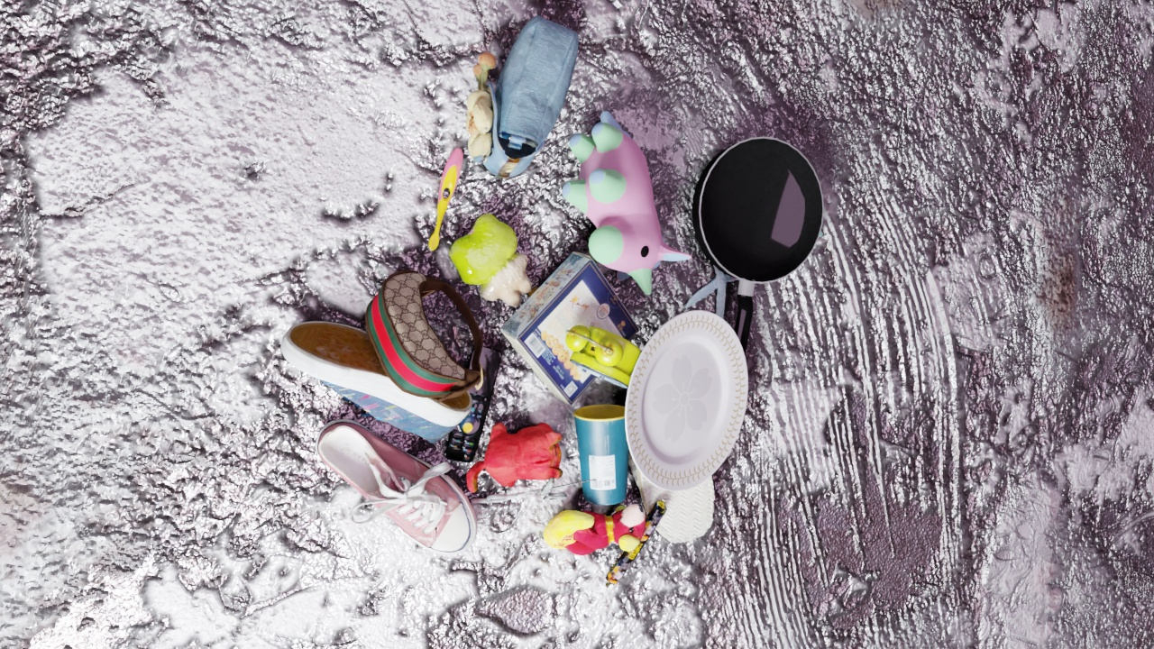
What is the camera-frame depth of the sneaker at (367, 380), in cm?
99.9
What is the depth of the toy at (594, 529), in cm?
110.8
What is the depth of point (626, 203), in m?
1.026
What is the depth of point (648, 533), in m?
1.132
